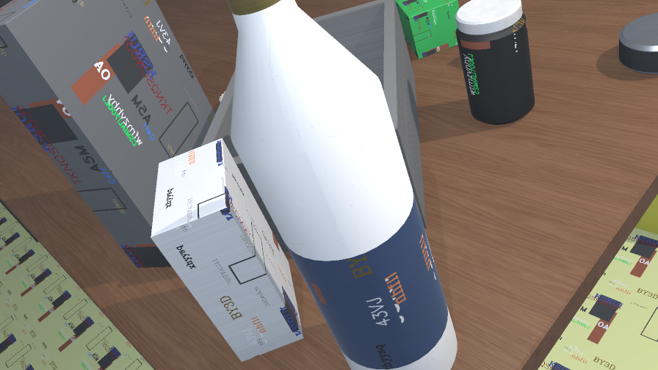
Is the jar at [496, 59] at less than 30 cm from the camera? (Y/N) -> N
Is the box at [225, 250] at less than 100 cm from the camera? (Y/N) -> Y
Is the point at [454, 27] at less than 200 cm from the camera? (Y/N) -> Y
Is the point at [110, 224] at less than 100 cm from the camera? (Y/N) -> Y
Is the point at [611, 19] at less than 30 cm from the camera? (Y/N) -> N
